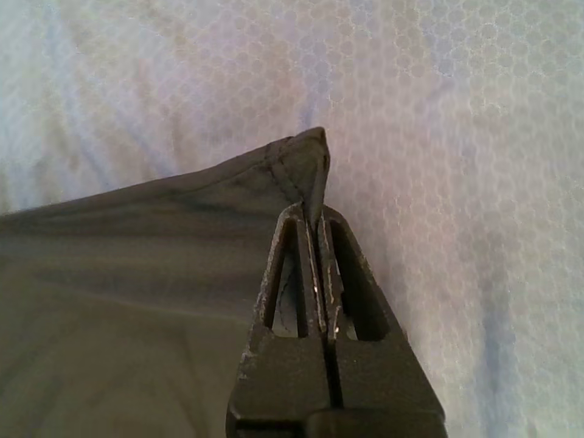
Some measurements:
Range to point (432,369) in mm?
190
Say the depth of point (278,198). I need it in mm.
173
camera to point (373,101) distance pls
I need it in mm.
189
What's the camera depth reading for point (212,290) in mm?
182
